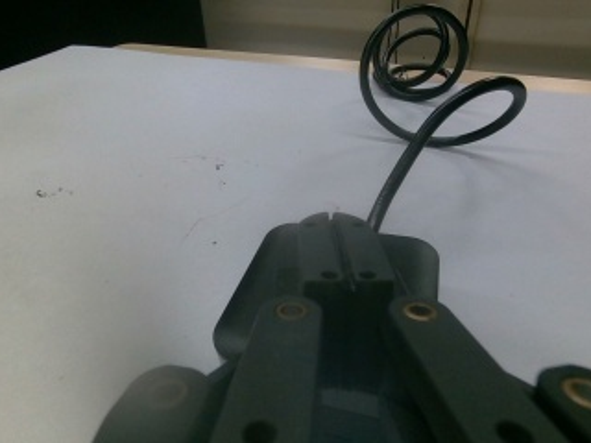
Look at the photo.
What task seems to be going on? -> The gripper seems to be grasping or handling a dark object with a cable attached.
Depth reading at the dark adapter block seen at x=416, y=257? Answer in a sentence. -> Along the camera's viewing axis, the dark adapter block seen at x=416, y=257 is 4.2 inches out.
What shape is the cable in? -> Loose, looping coils
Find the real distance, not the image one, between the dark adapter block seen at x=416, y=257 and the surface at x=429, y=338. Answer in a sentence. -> The straight-line distance between the dark adapter block seen at x=416, y=257 and the surface at x=429, y=338 is 1.8 inches.
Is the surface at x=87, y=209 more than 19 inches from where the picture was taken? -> No.
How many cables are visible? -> There is one cable visible.
